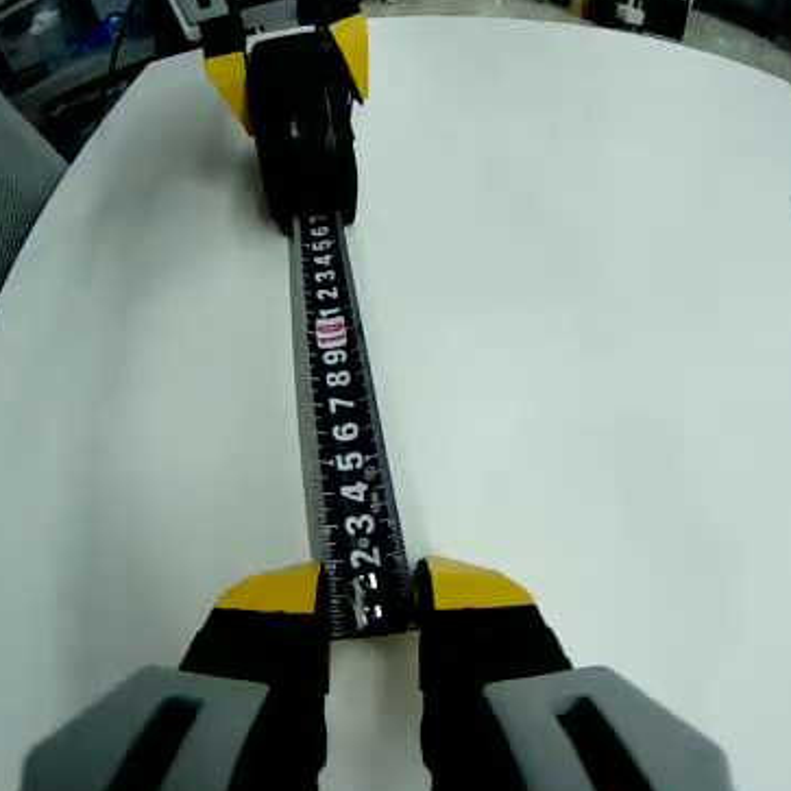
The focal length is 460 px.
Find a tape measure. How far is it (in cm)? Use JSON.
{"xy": [362, 554], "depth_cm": 11.6}
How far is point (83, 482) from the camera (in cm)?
14.4
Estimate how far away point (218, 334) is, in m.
0.184
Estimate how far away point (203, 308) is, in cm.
19.3
